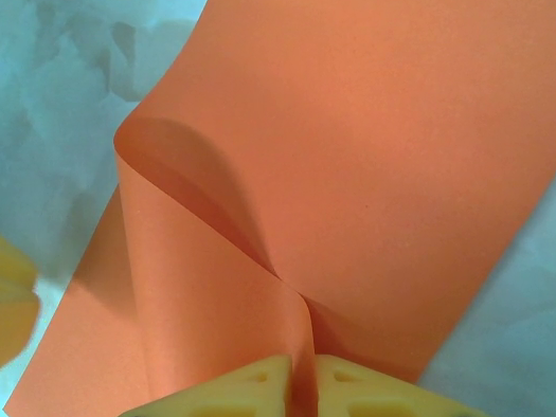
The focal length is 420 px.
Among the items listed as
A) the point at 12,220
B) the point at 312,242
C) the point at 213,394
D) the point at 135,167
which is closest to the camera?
the point at 213,394

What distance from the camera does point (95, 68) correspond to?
128 mm

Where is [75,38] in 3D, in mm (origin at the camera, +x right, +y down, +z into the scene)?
(-62, -52, 132)

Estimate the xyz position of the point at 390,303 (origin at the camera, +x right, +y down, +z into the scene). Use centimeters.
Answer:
(2.4, 2.0, 8.7)

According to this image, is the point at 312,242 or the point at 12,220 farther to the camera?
the point at 12,220

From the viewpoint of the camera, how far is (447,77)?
0.280 feet

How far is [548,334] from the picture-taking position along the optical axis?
0.075m

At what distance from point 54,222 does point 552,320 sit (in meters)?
0.134

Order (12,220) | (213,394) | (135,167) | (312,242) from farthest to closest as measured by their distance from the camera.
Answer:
(12,220) > (135,167) > (312,242) > (213,394)

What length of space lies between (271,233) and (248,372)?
0.106 feet

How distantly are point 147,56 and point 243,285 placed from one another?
70mm

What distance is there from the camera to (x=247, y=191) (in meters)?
0.103

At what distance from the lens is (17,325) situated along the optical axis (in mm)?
102

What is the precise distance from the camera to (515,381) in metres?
0.077

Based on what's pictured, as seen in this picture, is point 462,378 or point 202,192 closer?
point 462,378

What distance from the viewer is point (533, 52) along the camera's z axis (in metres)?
0.079

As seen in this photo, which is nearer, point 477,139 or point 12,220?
point 477,139

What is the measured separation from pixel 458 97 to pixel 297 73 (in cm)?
3.7

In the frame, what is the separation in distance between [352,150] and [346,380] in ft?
0.158

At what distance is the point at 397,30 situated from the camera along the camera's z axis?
0.091 meters

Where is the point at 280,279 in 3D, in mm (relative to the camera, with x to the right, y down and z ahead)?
(1, 17, 98)

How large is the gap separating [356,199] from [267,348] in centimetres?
4.0

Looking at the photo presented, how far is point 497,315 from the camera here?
0.259ft
